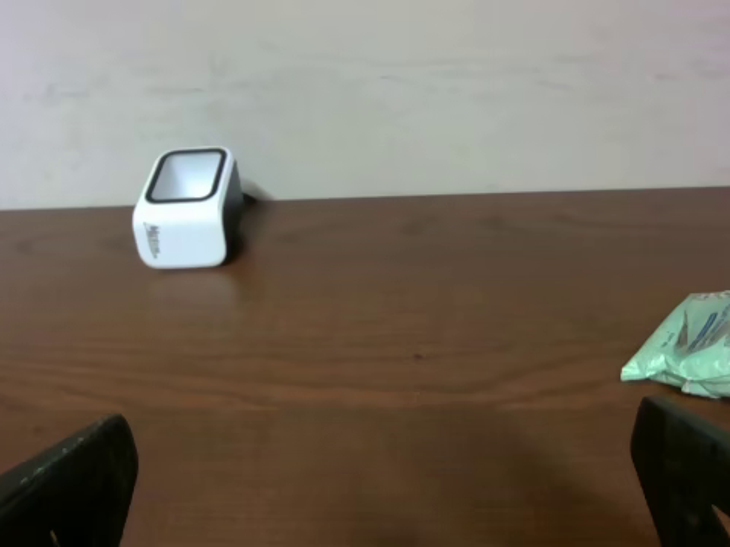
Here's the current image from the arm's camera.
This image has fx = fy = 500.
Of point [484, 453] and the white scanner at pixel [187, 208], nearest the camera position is point [484, 453].
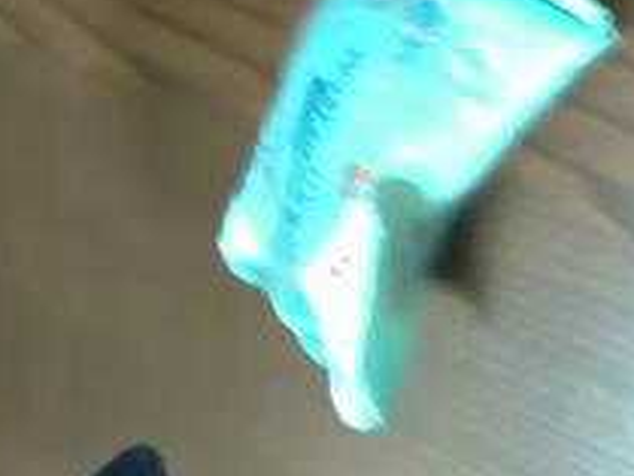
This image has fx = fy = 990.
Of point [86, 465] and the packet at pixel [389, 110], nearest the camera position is the packet at pixel [389, 110].
